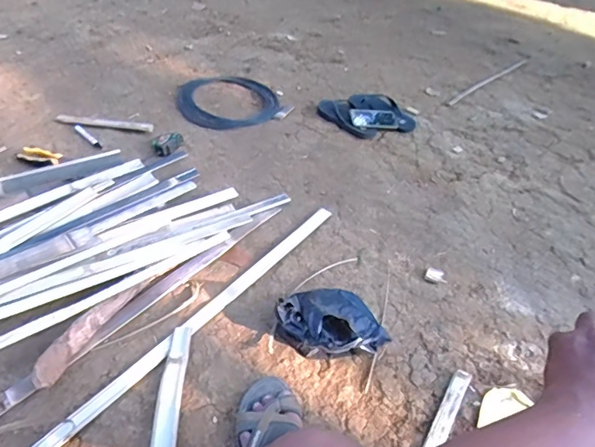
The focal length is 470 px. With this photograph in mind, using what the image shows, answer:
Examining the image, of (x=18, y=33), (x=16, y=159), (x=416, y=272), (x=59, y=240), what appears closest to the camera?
(x=59, y=240)

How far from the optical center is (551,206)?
1451 mm

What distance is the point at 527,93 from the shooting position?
2331 mm

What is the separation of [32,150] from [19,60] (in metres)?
0.682

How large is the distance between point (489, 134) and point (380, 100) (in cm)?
47.7

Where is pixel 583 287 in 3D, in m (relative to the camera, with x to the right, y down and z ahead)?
(0.708, 0.158, 1.175)

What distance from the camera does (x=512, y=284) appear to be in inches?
45.27

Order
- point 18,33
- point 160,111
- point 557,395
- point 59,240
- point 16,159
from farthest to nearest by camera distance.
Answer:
point 18,33 > point 160,111 > point 16,159 > point 59,240 > point 557,395

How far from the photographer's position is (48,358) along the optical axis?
804mm

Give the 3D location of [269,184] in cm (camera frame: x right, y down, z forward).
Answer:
(-8.2, -11.3, 134.5)

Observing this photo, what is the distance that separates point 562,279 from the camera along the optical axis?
1195 millimetres

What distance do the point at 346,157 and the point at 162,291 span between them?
0.754 meters

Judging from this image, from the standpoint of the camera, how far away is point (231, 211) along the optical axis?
3.931 ft

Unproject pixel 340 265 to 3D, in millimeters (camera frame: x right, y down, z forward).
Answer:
(105, 101, 1151)

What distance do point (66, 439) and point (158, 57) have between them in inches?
60.21

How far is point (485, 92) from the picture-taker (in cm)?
219.8

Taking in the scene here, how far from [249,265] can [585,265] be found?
877 mm

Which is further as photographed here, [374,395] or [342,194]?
[342,194]

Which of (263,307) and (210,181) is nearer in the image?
(263,307)

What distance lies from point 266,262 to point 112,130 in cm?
71.5

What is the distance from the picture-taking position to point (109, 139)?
4.688 ft

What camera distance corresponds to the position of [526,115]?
207.4 centimetres

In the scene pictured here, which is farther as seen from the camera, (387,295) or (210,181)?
(210,181)
